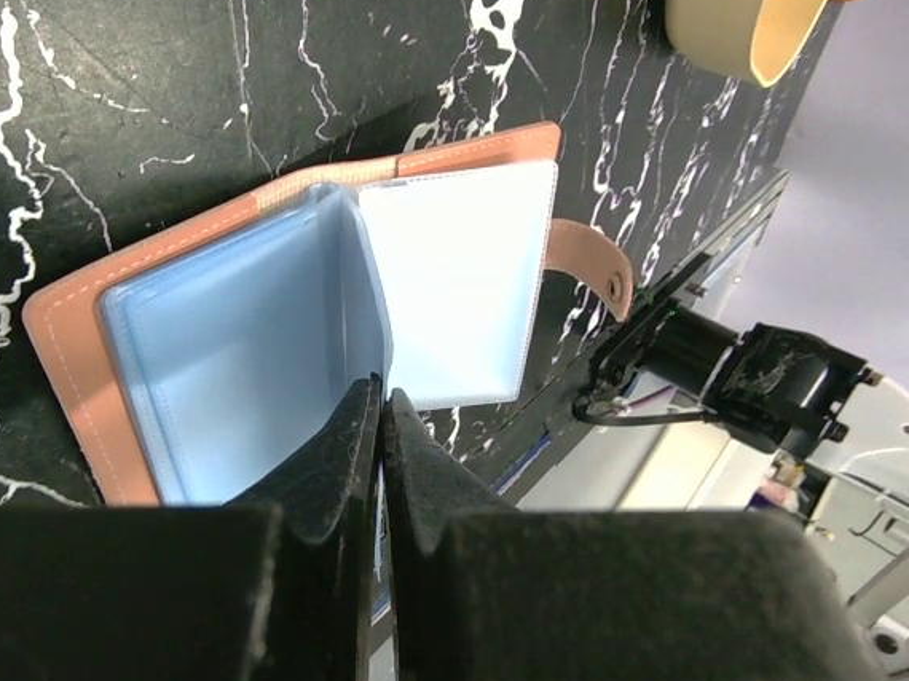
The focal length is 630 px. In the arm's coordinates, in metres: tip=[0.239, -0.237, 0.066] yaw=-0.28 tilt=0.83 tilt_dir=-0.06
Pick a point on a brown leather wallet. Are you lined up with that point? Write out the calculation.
Brown leather wallet: pixel (59, 314)
Where the gripper would land if lowered straight down: (273, 316)
Offset right in the picture ≈ -0.048 m
Offset up in the picture ≈ 0.028 m
Picture right, in the arm's axes = (cos(yaw), sin(yaw)) = (cos(-0.28), sin(-0.28)) = (0.961, -0.276)
Picture up, in the arm's axes = (-sin(yaw), cos(yaw)) = (0.276, 0.961)
Move = offset right × picture right + offset up × picture up = -0.048 × (0.961, -0.276) + 0.028 × (0.276, 0.961) = (-0.038, 0.040) m
New position = tip + move = (0.239, -0.237) + (-0.038, 0.040) = (0.201, -0.197) m
Distance to move = √((-0.038)² + 0.040²) = 0.055 m
Lined up (within 0.02 m)? 0.055 ≥ 0.02, so no
